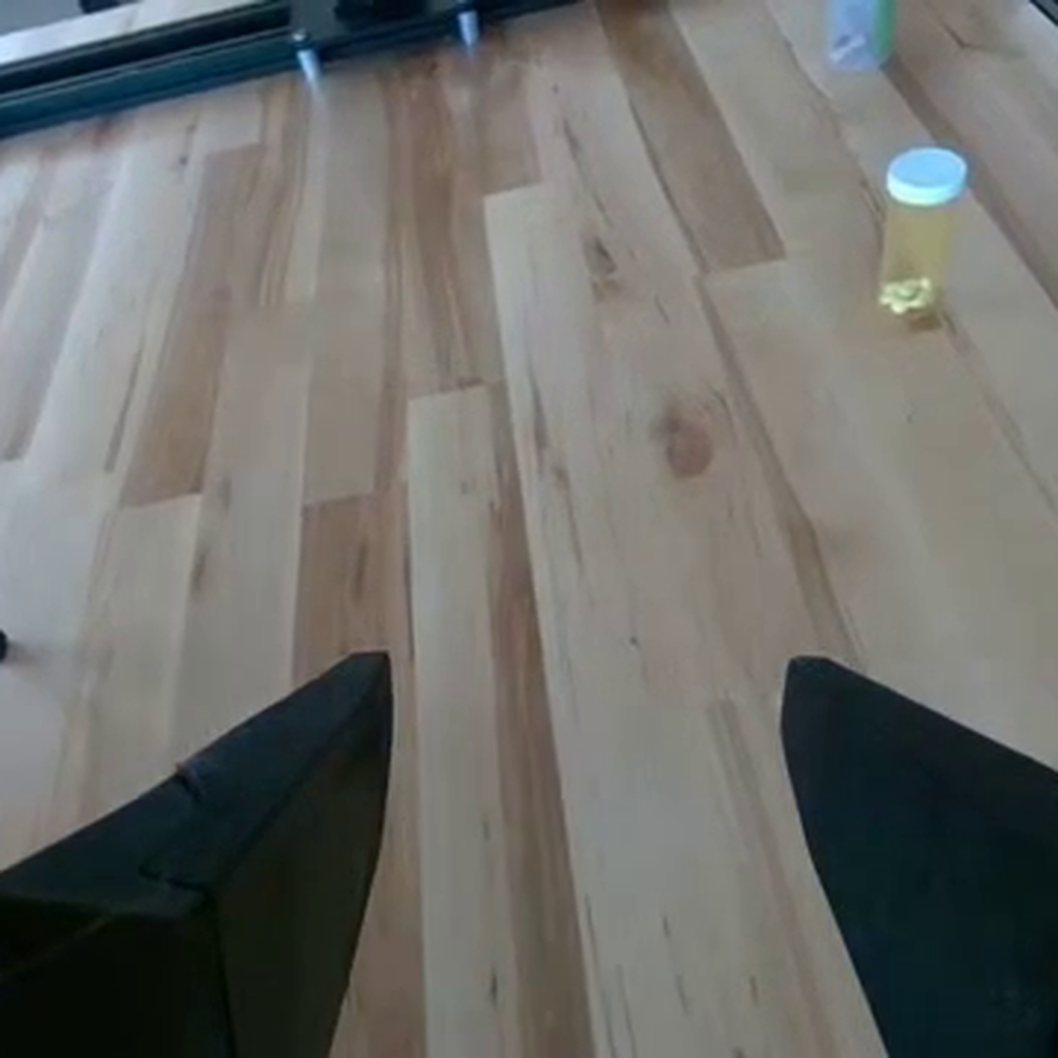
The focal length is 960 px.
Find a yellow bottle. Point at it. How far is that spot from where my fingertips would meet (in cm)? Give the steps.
Where the fingertips would meet: at (608, 703), depth ~ 11.0 cm
Yellow bottle: at (930, 171), depth ~ 34.5 cm
Forward = object depth - fingertip depth = 34.5 - 11.0 = 23.5 cm
Right of the fingertips ~ 13.9 cm
Down from the fingertips ~ -15.2 cm
Distance = sqrt(forward**2 + right**2 + down**2) = sqrt(23.5**2 + 13.9**2 + (-15.2)**2) = 31.2 cm
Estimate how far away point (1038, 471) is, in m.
0.33
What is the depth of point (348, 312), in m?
0.46
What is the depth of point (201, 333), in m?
0.47
